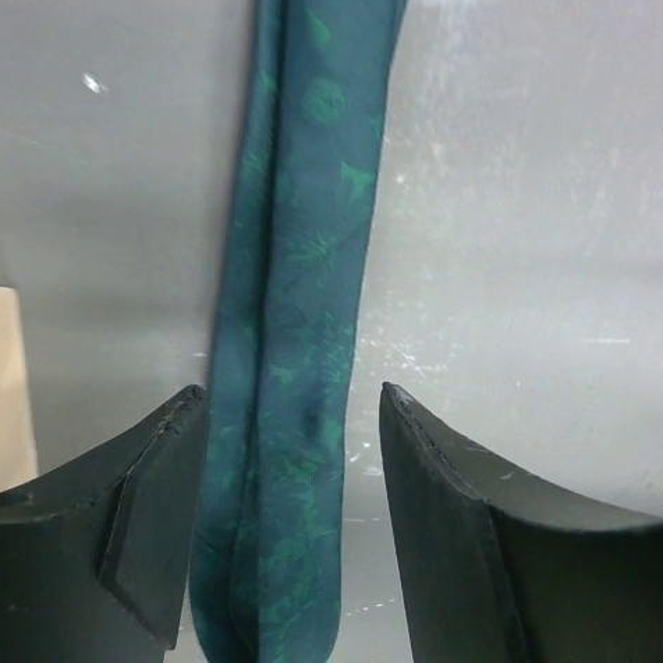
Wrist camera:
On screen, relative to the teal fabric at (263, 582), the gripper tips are higher.
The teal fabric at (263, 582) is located 0.079 metres from the end effector's fingertips.
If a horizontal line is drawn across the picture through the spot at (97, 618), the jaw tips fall above it.
